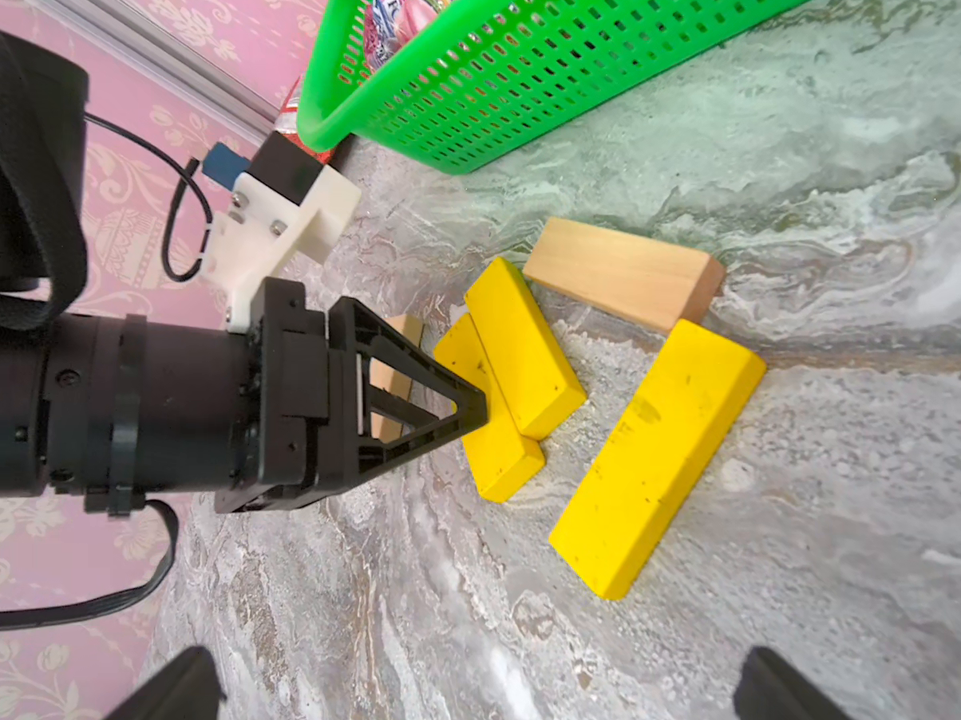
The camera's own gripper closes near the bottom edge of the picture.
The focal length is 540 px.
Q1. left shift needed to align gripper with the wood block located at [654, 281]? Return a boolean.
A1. False

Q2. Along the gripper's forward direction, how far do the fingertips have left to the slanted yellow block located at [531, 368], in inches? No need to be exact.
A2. 6 inches

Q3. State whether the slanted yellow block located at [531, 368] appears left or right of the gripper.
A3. Right

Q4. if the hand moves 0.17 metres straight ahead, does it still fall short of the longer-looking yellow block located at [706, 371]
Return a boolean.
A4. False

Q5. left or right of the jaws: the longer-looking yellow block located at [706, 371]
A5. Right

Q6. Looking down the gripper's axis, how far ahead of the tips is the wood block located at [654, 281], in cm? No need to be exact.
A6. 13 centimetres

